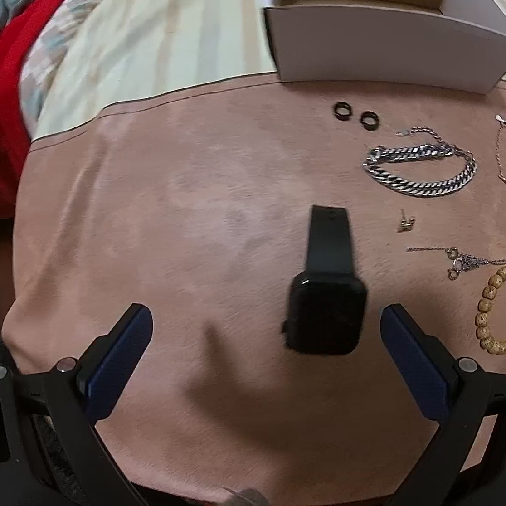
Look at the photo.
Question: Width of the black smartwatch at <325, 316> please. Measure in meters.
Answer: Just about 0.030 meters.

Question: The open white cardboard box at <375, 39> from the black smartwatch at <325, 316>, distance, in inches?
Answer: Best guess: 6.3 inches.

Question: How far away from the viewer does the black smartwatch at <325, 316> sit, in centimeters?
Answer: Depth: 10.7 centimeters.

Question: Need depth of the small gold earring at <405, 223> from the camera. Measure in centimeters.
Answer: Somewhere near 15.1 centimeters.

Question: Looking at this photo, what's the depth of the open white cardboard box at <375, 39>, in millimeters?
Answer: Depth: 133 millimeters.

